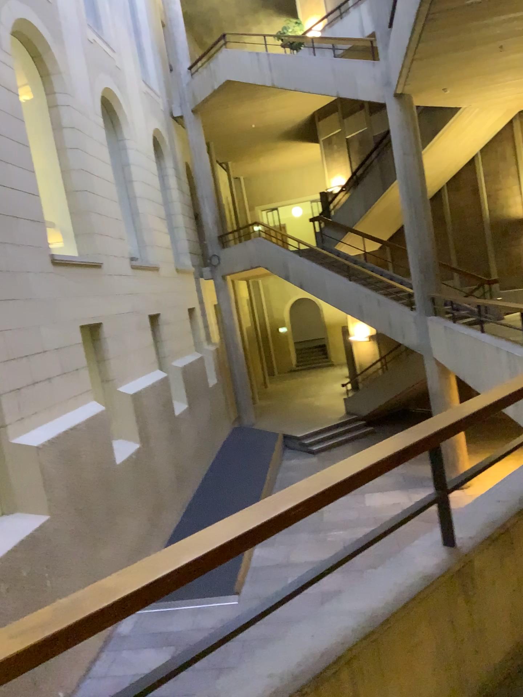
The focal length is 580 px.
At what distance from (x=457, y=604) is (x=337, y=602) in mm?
449

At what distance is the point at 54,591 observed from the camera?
1.22 meters

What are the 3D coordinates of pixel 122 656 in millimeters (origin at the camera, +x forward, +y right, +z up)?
(1293, -307, -704)

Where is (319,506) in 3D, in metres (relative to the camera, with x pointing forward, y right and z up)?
(1.60, 0.16, -0.46)

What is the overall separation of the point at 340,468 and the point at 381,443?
213 mm

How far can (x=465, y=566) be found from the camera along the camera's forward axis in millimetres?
1993

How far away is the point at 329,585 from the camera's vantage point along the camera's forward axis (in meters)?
1.85

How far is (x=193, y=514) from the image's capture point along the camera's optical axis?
150 cm

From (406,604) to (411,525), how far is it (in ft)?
1.00

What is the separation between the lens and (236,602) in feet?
4.83

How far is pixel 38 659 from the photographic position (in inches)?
42.6

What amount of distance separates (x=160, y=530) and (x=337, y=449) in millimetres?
696

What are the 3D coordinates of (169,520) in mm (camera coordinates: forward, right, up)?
(1469, -232, -455)

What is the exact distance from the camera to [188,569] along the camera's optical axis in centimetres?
130

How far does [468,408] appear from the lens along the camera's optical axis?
6.94 feet

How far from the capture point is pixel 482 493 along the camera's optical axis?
7.84 ft
